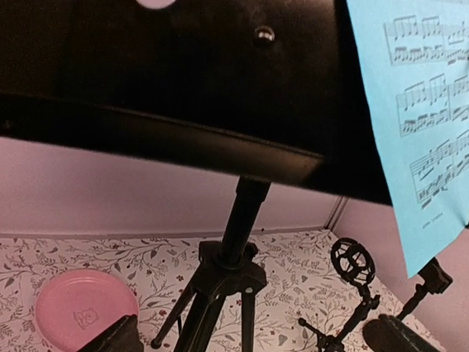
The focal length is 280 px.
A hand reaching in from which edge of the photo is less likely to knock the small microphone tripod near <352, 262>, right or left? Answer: Left
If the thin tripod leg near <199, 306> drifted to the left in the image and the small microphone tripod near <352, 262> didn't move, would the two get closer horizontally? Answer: No
